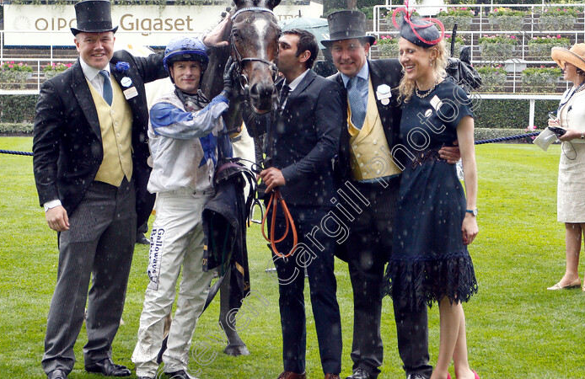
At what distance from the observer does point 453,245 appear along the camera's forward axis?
3574 mm

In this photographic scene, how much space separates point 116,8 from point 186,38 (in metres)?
22.2

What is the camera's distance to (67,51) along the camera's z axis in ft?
82.2

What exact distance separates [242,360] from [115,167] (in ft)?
4.75

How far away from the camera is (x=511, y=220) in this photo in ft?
30.5

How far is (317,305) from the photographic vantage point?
3774 millimetres

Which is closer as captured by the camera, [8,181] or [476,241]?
[476,241]

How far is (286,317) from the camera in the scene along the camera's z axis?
12.6 ft

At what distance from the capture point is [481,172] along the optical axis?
1312 centimetres

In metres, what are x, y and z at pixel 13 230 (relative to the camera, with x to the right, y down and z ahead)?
(-3.22, 0.47, 8.37)

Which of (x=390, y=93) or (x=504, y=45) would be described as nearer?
(x=390, y=93)

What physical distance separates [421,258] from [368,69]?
108 cm

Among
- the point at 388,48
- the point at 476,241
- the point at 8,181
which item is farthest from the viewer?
the point at 388,48

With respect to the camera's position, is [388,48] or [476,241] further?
[388,48]

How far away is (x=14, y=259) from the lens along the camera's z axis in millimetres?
7083

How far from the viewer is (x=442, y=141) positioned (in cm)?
362

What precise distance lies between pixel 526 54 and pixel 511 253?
635 inches

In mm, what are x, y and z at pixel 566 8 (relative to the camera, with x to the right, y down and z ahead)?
(8560, -5642, 22887)

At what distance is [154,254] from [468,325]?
2.42 meters

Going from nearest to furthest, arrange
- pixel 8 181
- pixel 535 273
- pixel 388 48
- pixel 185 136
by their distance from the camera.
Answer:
pixel 185 136, pixel 535 273, pixel 8 181, pixel 388 48

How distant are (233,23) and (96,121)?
0.92 m

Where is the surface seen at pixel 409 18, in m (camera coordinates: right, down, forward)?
(0.59, -0.87, 3.72)

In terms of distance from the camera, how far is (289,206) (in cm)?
375
